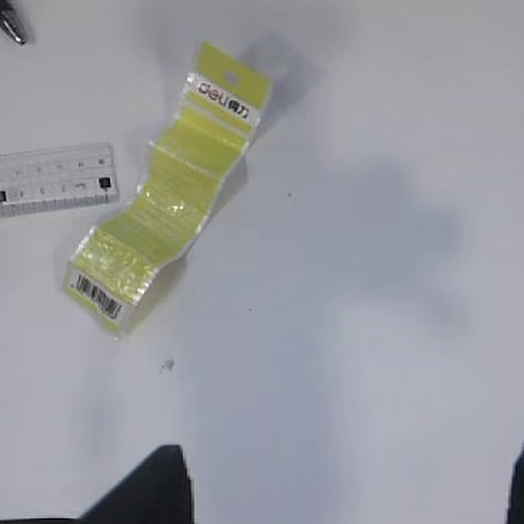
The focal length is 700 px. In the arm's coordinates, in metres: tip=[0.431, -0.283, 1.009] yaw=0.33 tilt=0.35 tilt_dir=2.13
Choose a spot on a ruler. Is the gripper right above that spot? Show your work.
Ruler: pixel (9, 184)
Going straight down, the gripper lands at: (375, 326)
Gap right in the picture ≈ -0.180 m
Gap up in the picture ≈ 0.070 m
Picture right, in the arm's axes = (cos(yaw), sin(yaw)) = (cos(0.33), sin(0.33)) = (0.946, 0.324)
Picture up, in the arm's axes = (-sin(yaw), cos(yaw)) = (-0.324, 0.946)
Move = gap right · picture right + gap up · picture up = -0.180 · (0.946, 0.324) + 0.070 · (-0.324, 0.946) = (-0.193, 0.008) m
New position = tip + move = (0.431, -0.283) + (-0.193, 0.008) = (0.238, -0.275) m
Distance to move = √((-0.193)² + 0.008²) = 0.193 m
Lined up (within 0.02 m)? 0.193 ≥ 0.02, so no
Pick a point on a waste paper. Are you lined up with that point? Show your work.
Waste paper: pixel (172, 193)
Going straight down, the gripper lands at: (375, 326)
Gap right in the picture ≈ -0.099 m
Gap up in the picture ≈ 0.066 m
Picture right, in the arm's axes = (cos(yaw), sin(yaw)) = (cos(0.33), sin(0.33)) = (0.946, 0.324)
Picture up, in the arm's axes = (-sin(yaw), cos(yaw)) = (-0.324, 0.946)
Move = gap right · picture right + gap up · picture up = -0.099 · (0.946, 0.324) + 0.066 · (-0.324, 0.946) = (-0.115, 0.030) m
New position = tip + move = (0.431, -0.283) + (-0.115, 0.030) = (0.316, -0.253) m
Distance to move = √((-0.115)² + 0.030²) = 0.119 m
Lined up (within 0.02 m)? 0.119 ≥ 0.02, so no
